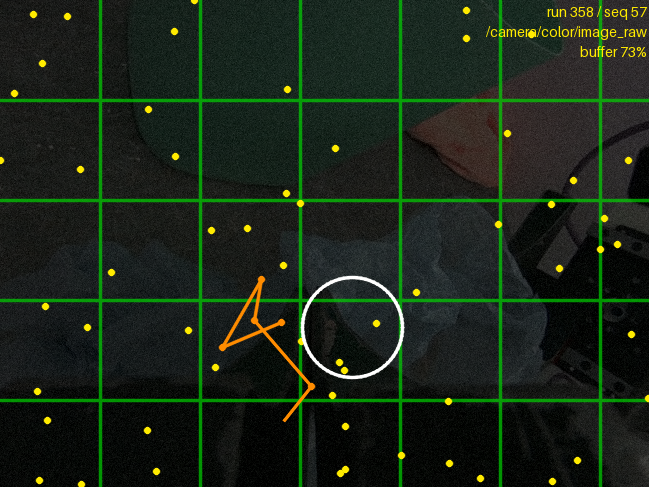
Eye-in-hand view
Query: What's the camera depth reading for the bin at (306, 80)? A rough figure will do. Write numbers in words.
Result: twenty-five centimetres
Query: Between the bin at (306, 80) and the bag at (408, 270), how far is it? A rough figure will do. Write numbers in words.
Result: twelve centimetres
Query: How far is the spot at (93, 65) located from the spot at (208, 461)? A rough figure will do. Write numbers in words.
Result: thirty-nine centimetres
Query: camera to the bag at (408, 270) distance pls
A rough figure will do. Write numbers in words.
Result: nineteen centimetres
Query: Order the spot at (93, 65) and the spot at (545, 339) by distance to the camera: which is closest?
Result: the spot at (545, 339)
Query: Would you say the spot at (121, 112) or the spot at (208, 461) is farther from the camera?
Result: the spot at (121, 112)
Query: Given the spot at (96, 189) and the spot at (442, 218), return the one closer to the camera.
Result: the spot at (442, 218)
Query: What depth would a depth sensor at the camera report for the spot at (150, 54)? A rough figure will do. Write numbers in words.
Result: thirty-one centimetres
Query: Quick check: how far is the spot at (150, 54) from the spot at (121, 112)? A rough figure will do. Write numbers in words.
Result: six centimetres
